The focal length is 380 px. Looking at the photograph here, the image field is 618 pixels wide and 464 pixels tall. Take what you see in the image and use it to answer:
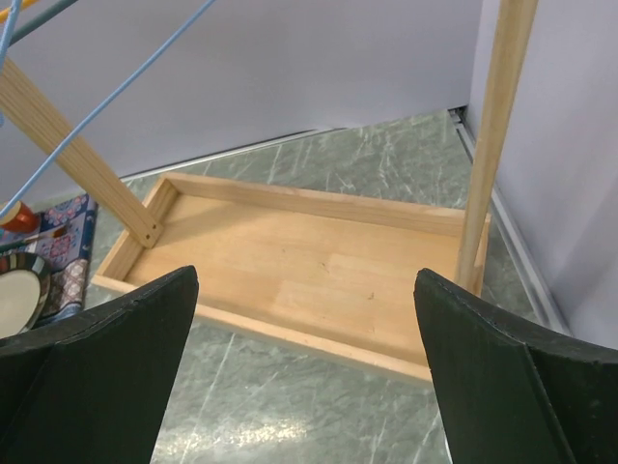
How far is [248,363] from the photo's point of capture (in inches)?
20.76

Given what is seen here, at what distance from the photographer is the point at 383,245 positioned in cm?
57.6

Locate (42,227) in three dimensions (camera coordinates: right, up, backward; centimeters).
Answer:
(-56.4, 0.6, -77.4)

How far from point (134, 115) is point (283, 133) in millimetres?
285

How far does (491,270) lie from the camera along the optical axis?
1.729ft

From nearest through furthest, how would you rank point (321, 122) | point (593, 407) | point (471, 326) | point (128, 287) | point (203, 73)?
point (593, 407), point (471, 326), point (128, 287), point (203, 73), point (321, 122)

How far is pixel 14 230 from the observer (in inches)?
29.96

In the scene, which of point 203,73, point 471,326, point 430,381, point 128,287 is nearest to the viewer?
point 471,326

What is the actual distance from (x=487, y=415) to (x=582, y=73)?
0.42 m

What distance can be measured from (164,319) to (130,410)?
0.093 ft

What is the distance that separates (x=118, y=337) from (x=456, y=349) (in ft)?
0.29

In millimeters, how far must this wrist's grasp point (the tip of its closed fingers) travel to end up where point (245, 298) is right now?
451

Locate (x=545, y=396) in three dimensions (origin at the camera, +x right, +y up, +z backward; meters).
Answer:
(0.039, -0.028, -0.064)

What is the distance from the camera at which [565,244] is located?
472mm

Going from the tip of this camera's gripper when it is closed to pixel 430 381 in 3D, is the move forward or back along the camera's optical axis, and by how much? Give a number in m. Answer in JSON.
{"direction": "forward", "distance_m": 0.272}

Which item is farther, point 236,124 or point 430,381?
point 236,124

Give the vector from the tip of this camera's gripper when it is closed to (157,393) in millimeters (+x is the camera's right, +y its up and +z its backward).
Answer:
(-44, -32, 33)

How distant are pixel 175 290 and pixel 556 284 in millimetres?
538

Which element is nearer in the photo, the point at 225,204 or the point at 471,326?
the point at 471,326

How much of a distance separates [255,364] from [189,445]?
0.416 ft

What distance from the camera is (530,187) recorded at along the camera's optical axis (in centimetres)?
53.3

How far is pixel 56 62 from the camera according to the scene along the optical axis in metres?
0.61

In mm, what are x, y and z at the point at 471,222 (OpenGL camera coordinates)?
(134, 7, -325)

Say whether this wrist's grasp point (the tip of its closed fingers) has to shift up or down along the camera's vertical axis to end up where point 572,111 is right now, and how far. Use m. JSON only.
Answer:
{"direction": "up", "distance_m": 0.146}

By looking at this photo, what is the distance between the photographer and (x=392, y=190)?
2.085ft

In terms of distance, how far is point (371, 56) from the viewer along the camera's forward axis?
0.63 m

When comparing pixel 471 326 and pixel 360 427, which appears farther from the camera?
pixel 360 427
